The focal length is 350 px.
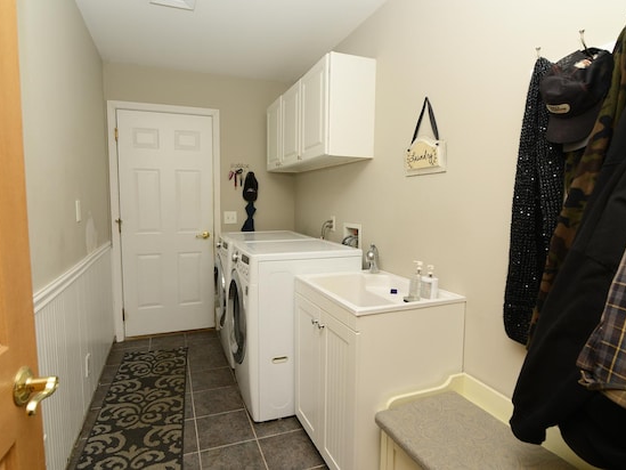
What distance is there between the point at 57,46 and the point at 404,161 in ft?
6.23

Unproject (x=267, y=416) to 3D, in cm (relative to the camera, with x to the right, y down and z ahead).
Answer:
(-27, 106, 204)

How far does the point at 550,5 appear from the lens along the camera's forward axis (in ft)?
4.09

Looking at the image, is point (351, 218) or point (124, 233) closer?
point (351, 218)

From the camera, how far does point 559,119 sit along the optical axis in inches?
44.5

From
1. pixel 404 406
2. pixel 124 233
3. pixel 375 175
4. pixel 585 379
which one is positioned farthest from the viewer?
pixel 124 233

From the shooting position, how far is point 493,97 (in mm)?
1459

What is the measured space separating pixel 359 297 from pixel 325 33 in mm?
1871

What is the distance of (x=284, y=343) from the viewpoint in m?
2.04

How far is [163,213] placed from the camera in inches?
128

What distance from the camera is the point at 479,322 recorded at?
1542 millimetres

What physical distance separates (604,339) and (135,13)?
2.84 metres

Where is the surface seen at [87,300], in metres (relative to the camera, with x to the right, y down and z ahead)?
(-1.43, 0.41, 2.17)

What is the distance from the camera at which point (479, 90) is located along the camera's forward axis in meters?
1.52

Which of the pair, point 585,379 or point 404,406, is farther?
point 404,406

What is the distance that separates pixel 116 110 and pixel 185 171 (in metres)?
0.76

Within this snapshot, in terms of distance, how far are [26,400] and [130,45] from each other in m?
2.85

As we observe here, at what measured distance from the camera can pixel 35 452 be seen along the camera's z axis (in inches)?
28.1

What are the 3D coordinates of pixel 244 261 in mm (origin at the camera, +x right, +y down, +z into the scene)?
(-412, 160, 2091)

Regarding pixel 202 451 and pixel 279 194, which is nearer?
pixel 202 451

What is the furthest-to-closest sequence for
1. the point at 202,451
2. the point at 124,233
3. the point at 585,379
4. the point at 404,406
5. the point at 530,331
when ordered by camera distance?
the point at 124,233 → the point at 202,451 → the point at 404,406 → the point at 530,331 → the point at 585,379

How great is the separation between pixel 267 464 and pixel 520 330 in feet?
4.35

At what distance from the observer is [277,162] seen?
120 inches
